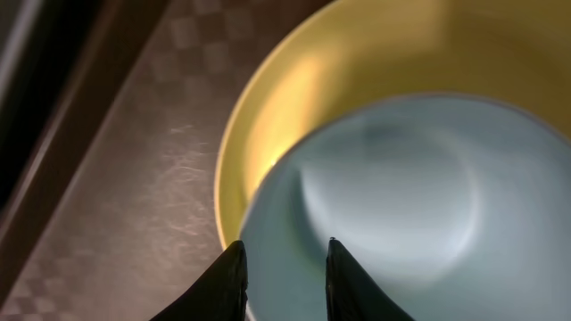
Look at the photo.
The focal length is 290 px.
farther from camera: the spot at pixel (528, 41) or the spot at pixel (52, 158)? Answer: spot at pixel (52, 158)
farther from camera: the spot at pixel (60, 271) or the spot at pixel (401, 210)? Answer: spot at pixel (60, 271)
I'd like the distance from the camera to the spot at pixel (173, 222). Measure in cm. Answer: 15.5
